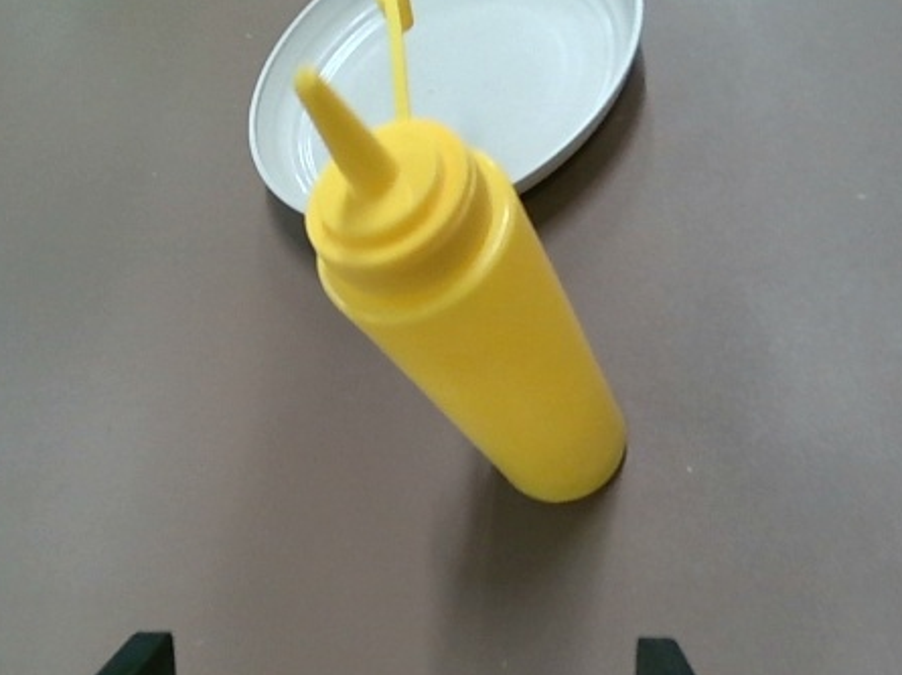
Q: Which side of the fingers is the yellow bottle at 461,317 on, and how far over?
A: 0.4 in right
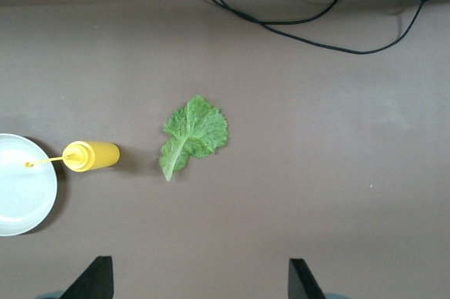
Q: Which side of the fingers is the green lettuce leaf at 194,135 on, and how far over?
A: 1.6 in left
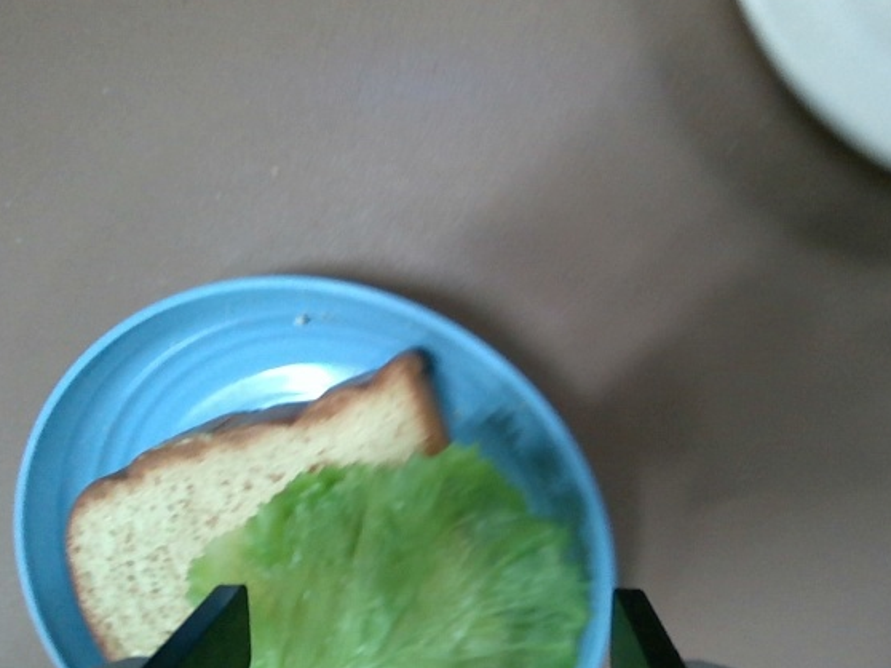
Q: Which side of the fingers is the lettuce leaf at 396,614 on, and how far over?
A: 0.5 in left
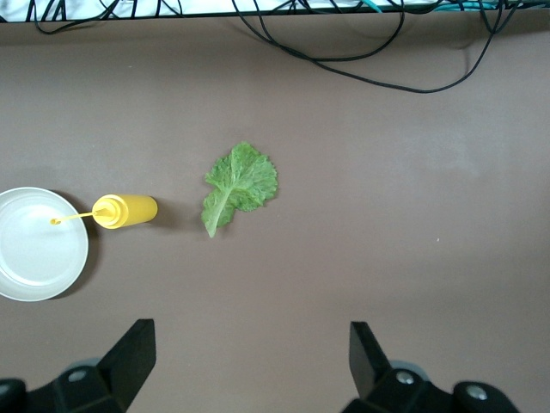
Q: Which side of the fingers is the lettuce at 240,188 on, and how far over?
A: 2.0 in left
